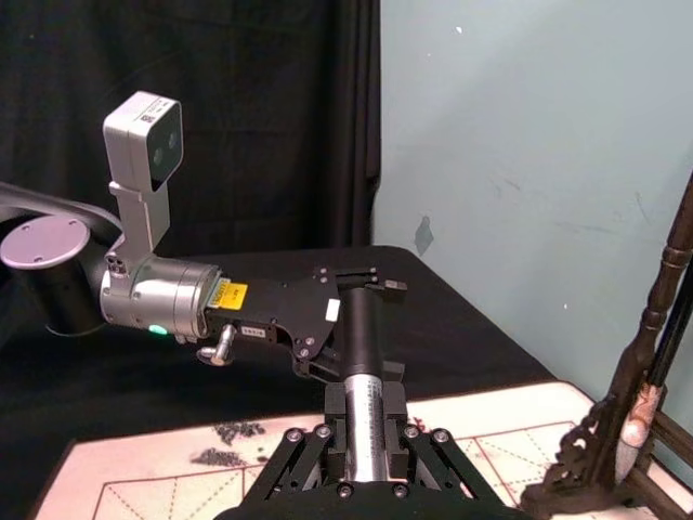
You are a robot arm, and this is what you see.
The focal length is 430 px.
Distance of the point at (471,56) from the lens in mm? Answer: 576 millimeters
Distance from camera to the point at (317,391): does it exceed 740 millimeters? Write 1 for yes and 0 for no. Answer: 0
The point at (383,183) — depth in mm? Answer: 892 millimeters
